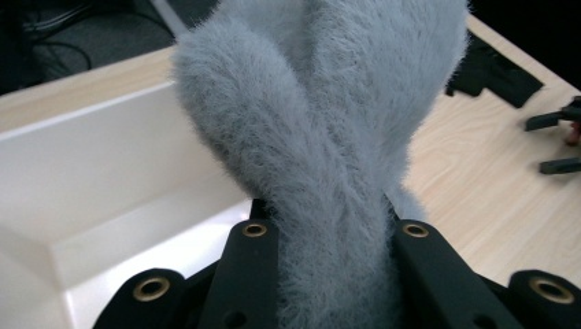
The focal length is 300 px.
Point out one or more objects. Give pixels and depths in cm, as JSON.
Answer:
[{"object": "mitten", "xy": [329, 156], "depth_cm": 8.0}]

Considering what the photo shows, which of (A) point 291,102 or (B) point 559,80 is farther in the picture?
(B) point 559,80

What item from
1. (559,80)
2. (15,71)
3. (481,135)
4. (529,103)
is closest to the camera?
(481,135)

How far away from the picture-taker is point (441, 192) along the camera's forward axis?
14.78 inches

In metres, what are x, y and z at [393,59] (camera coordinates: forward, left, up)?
(0.083, -0.029, 0.029)

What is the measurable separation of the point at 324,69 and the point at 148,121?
0.194 metres

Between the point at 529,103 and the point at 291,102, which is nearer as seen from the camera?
the point at 291,102

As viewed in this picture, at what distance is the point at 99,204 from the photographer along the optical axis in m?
0.276

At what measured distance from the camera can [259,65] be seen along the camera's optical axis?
0.082m

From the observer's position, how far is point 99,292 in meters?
0.271

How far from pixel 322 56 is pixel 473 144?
42.6 cm

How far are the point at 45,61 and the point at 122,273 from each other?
1434 millimetres

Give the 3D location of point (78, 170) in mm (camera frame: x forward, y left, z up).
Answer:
(232, 166, -5)

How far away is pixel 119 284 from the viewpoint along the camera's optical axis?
277 millimetres

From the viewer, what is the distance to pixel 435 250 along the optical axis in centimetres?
6.8

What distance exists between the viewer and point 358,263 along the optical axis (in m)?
0.074

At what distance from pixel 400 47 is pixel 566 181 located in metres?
0.487

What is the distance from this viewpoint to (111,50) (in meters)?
1.344
